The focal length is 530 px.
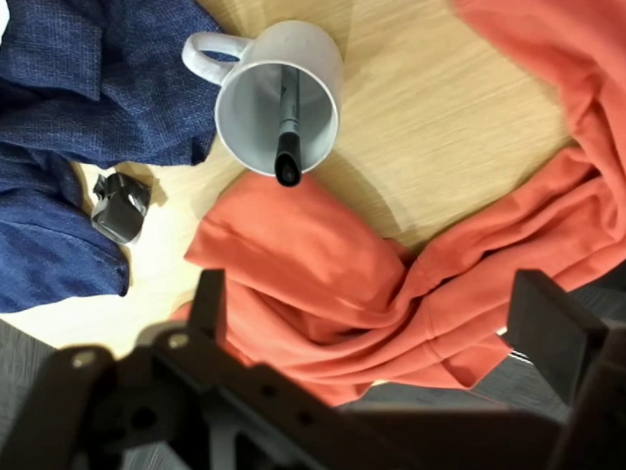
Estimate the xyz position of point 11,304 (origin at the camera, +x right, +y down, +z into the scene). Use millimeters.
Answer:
(-393, 91, 658)

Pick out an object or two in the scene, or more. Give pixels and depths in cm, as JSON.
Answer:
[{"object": "marker", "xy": [289, 124], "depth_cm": 40.1}, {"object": "orange-red garment", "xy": [321, 277], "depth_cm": 54.1}]

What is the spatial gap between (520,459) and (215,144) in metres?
0.475

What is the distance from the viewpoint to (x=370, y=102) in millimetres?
488

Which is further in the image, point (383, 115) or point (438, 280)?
point (438, 280)

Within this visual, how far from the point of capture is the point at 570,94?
45.2cm

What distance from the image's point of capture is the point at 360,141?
0.512 m

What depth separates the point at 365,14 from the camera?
44.3cm

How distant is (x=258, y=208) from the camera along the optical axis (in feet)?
1.722

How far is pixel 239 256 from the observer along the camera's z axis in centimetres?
54.2

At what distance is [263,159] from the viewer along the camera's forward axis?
407 millimetres

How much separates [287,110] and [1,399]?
2.338 metres

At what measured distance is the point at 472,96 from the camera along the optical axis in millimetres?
477

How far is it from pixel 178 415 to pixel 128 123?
17.23 inches

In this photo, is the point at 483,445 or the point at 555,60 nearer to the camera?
the point at 483,445

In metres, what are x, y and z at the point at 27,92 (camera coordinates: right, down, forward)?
(-0.267, -0.134, 0.471)

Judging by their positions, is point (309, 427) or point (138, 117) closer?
point (309, 427)

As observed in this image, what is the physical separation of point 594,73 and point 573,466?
448 mm
